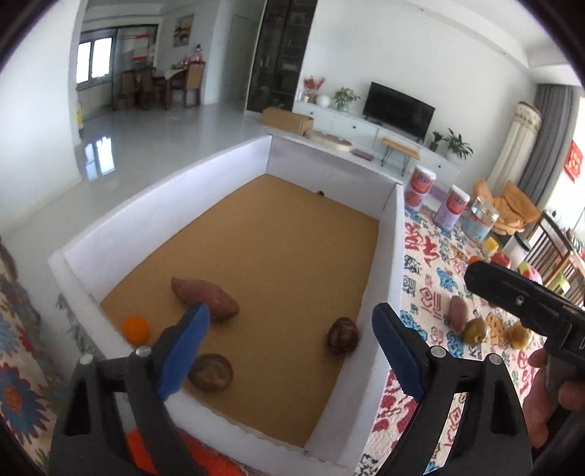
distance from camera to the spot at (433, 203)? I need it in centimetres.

Approximately 199.1 cm.

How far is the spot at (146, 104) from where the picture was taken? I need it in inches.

Approximately 118.1 in.

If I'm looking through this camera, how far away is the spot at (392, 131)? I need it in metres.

Approximately 2.393 m.

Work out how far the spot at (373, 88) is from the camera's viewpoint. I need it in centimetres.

Approximately 224.8 cm.

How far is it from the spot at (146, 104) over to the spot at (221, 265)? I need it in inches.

Approximately 179.3 in.

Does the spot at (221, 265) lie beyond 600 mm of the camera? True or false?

False.

